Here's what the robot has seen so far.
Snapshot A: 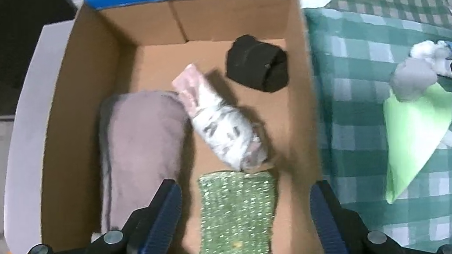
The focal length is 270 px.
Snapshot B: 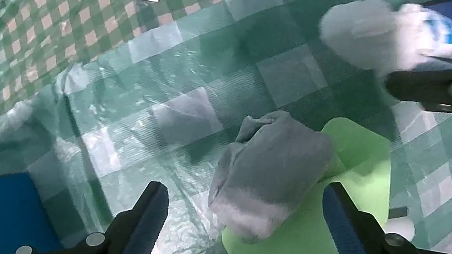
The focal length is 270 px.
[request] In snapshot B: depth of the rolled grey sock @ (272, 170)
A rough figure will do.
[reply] Around 120 mm.
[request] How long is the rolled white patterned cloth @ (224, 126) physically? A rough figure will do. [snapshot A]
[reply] Around 125 mm, longest side.
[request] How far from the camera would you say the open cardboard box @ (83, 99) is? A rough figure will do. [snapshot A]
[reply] 252 mm from the camera.
